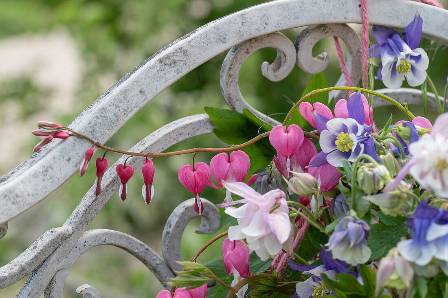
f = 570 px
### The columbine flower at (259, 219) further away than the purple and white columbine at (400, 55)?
No

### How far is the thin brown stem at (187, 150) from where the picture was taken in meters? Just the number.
0.491

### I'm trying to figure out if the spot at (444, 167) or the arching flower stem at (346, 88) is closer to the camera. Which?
spot at (444, 167)

